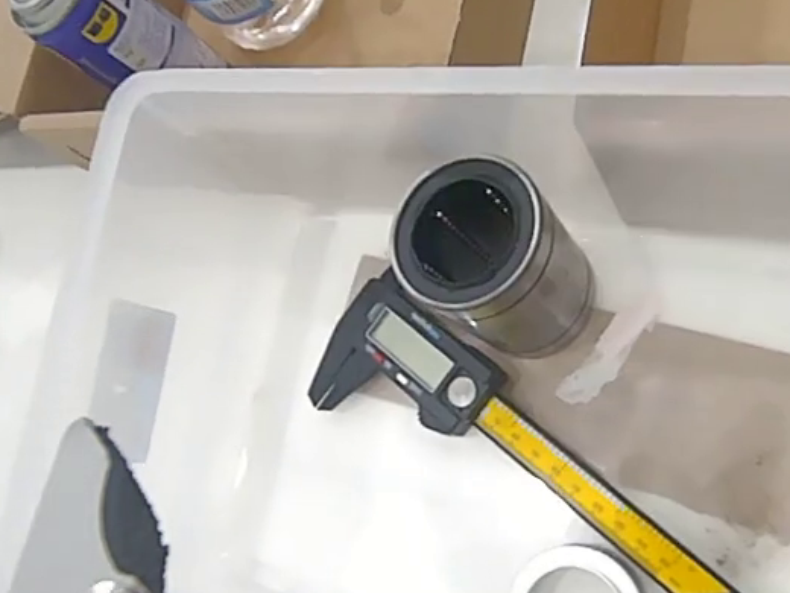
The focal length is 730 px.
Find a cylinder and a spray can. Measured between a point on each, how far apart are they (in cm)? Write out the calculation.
Cylinder: pixel (479, 254), depth ≈ 24.0 cm
Spray can: pixel (75, 3), depth ≈ 27.5 cm
Offset across the image ≈ 19.2 cm
Depth offset = 27.5 − 24.0 = 3.5 cm
Straight-line distance = √(offset across the image² + depth offset²) = √(19.2² + 3.5²) = 19.5 cm
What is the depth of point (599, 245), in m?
0.281
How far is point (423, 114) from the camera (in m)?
0.223
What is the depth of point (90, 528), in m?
0.094
